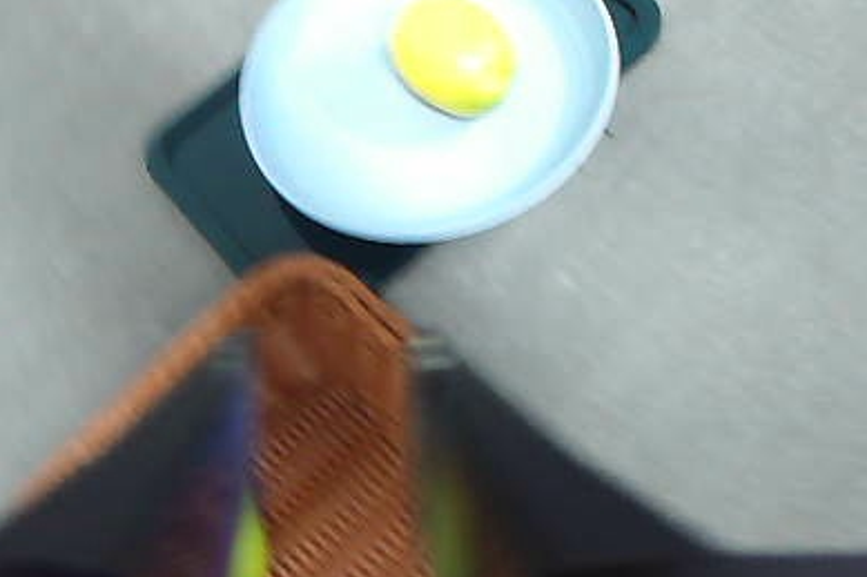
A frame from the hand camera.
- Teleop here, how wide is the lemon near (455,59) so I can set the jaws?
(A) 1.5 inches
(B) 0.8 inches
(C) 4.9 inches
(D) 2.7 inches
- (D) 2.7 inches
